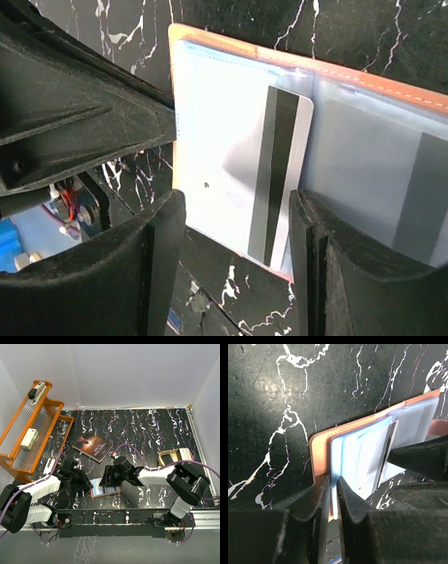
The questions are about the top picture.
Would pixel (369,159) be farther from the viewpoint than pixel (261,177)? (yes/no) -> no
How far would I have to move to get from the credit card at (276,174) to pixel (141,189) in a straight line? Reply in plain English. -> Looks like 14.3 centimetres.
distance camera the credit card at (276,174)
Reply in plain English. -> Depth: 15.2 centimetres.
